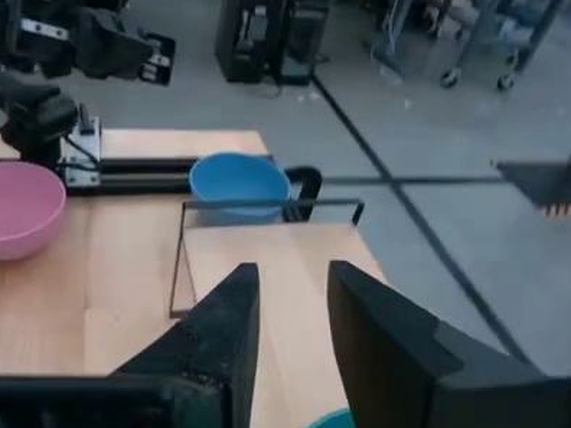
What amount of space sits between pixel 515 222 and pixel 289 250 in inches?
89.20

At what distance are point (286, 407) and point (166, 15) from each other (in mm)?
3807

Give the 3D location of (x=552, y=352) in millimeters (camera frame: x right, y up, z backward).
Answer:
(998, -519, -1838)

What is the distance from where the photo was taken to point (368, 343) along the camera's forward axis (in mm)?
82

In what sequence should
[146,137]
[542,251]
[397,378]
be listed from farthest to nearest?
1. [542,251]
2. [146,137]
3. [397,378]

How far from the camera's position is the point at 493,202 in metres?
2.545

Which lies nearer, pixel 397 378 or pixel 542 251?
pixel 397 378

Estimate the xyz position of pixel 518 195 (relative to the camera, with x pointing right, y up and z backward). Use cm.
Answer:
(126.6, 10.4, -264.7)

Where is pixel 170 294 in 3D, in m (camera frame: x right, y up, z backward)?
(-0.147, -0.103, -0.585)

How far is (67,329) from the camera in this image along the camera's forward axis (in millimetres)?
517

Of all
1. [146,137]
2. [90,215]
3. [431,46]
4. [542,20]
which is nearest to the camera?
[90,215]

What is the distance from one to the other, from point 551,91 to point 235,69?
2.688m

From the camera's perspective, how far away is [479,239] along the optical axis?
2.270 meters

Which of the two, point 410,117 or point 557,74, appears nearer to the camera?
point 410,117

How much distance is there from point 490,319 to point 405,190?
783mm

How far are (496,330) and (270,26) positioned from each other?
2.089m

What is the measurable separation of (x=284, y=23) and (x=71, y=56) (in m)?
2.633

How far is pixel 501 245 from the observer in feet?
7.440

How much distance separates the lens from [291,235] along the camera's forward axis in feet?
1.648

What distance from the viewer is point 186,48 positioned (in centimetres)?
320.3

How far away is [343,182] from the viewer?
2.383 m

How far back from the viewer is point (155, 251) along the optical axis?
635 mm
